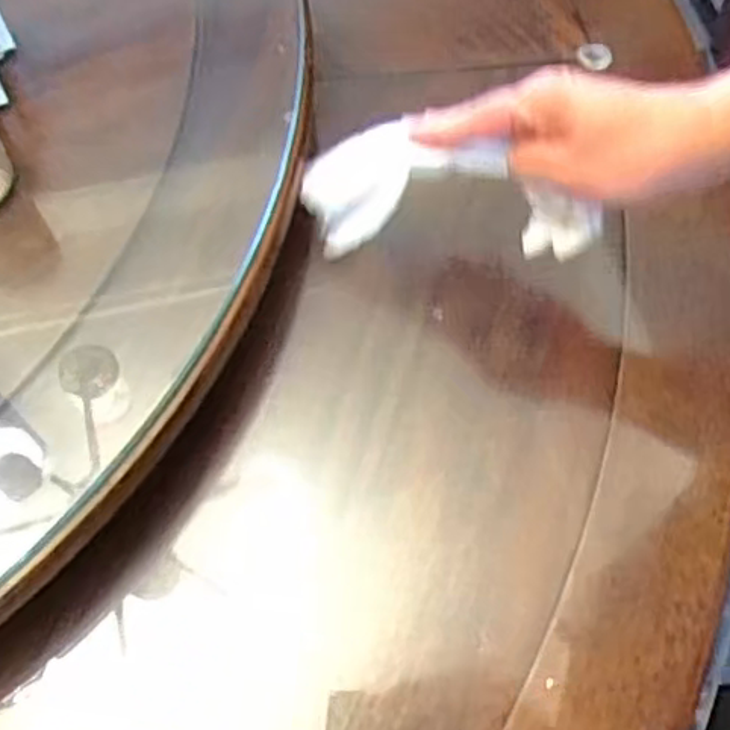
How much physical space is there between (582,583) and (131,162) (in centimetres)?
36.5

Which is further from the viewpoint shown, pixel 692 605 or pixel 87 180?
pixel 87 180

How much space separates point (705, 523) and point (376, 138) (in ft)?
0.910

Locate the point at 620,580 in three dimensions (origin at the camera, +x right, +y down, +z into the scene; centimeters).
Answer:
(13.4, 11.3, 48.8)

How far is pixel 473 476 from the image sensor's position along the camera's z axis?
507 millimetres

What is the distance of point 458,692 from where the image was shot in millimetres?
459

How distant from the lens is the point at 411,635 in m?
0.472

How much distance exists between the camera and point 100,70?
20.47 inches

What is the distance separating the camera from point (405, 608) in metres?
0.480

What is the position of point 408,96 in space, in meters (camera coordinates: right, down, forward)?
(0.032, -0.197, 0.641)

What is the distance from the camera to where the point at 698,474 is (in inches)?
20.01

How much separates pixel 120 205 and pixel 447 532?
0.950ft

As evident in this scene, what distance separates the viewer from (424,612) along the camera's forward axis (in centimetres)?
47.5

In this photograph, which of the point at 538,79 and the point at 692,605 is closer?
the point at 538,79

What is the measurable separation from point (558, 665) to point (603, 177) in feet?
0.799

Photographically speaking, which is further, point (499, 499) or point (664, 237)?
point (664, 237)

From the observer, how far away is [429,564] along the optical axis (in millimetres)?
485

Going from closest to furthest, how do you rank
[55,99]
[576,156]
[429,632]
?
1. [576,156]
2. [429,632]
3. [55,99]

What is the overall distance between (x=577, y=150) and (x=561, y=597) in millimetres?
230

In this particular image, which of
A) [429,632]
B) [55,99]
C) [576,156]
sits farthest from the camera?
[55,99]

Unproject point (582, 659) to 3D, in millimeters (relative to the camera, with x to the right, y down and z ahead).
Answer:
(109, 147, 469)

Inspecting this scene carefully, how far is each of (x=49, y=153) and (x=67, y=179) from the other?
0.77 inches

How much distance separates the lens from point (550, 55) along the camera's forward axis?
2.092 ft
